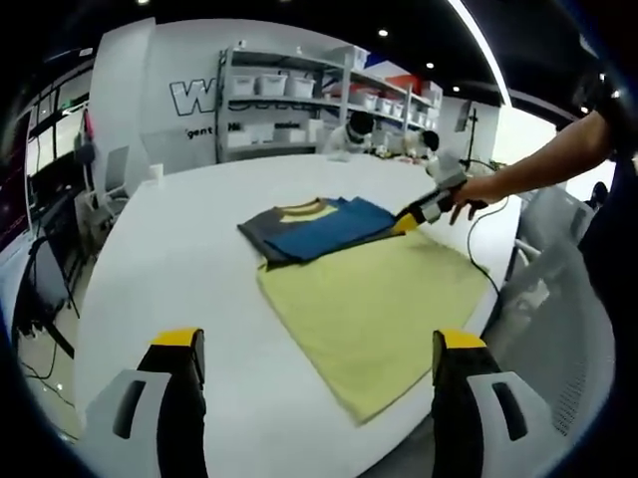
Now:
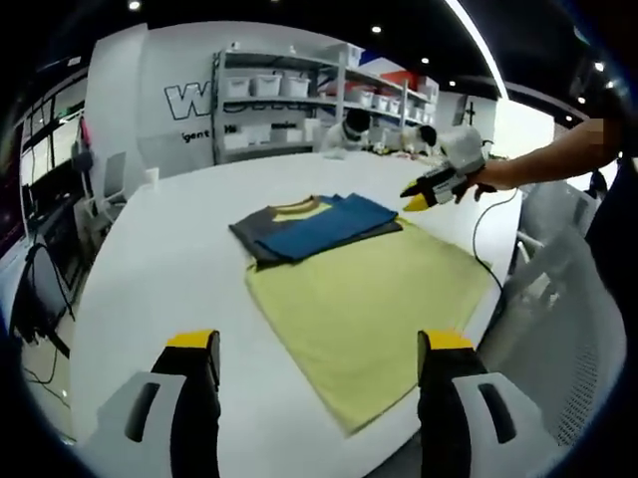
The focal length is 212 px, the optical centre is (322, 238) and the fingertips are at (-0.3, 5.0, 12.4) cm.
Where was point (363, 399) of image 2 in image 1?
[372, 391]
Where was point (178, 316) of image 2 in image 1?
[186, 313]
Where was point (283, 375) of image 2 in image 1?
[295, 369]
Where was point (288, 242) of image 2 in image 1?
[296, 243]
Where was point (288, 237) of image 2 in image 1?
[296, 238]
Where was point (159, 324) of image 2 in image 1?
[163, 321]
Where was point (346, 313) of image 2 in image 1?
[354, 312]
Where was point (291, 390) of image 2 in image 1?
[302, 383]
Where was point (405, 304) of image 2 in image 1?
[409, 305]
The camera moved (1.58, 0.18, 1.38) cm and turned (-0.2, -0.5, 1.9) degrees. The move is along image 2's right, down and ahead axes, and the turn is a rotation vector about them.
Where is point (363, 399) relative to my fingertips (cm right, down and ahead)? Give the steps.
Same point in image 1: (372, 391)
Lens distortion: too large to triangulate
Estimated depth ≈ 14.4 cm
Right of the camera ≈ 3.6 cm
Down from the camera ≈ 14.2 cm
From the fingertips = (right, down, depth) - fingertips = (3.6, 14.2, 14.4) - (-0.3, 5.0, 12.4) = (3.9, 9.2, 2.0) cm
Between the fingers? no
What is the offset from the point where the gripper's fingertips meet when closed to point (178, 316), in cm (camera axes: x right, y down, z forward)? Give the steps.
Same point in image 1: (186, 313)
Lens distortion: too large to triangulate
Estimated depth ≈ 20.4 cm
Right of the camera ≈ -17.7 cm
Down from the camera ≈ 9.6 cm
From the fingertips = (right, down, depth) - fingertips = (-17.7, 9.6, 20.4) - (-0.3, 5.0, 12.4) = (-17.4, 4.6, 8.0) cm
Between the fingers? no
